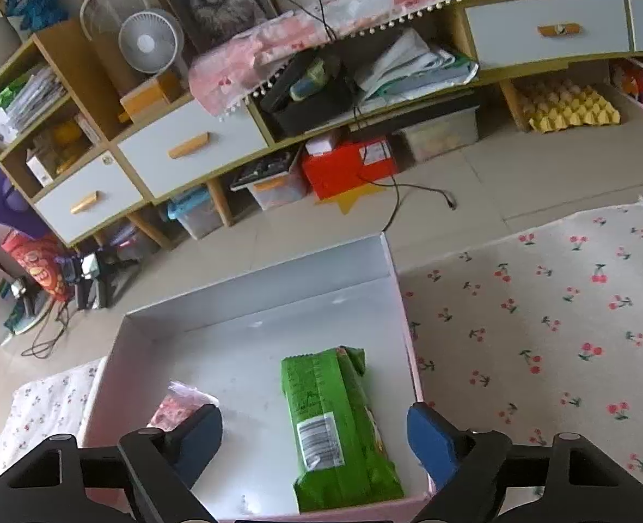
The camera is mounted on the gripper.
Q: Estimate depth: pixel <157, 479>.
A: I'd say 6.5 centimeters.
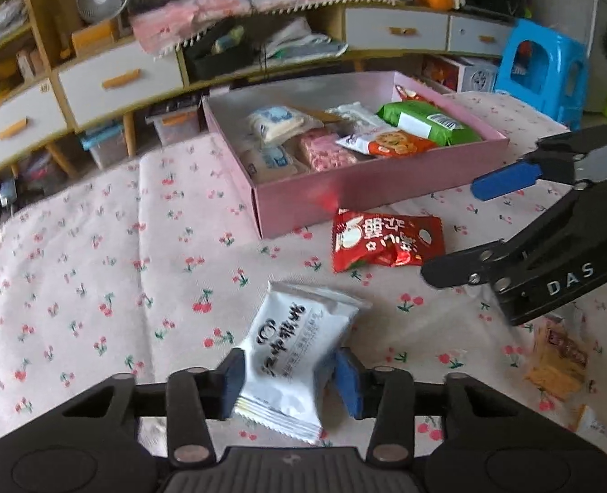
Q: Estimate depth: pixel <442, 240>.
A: I'd say 22.2 centimeters.
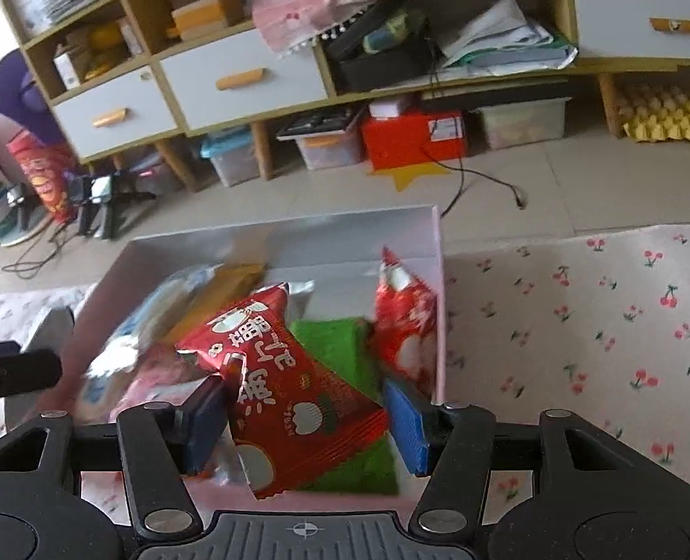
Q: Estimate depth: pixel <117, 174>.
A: I'd say 117.2 centimeters.
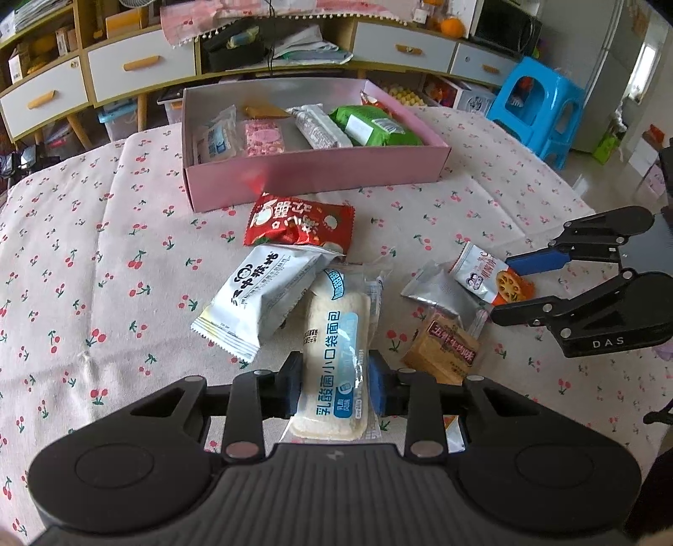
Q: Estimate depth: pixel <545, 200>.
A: I'd say 34.1 centimeters.
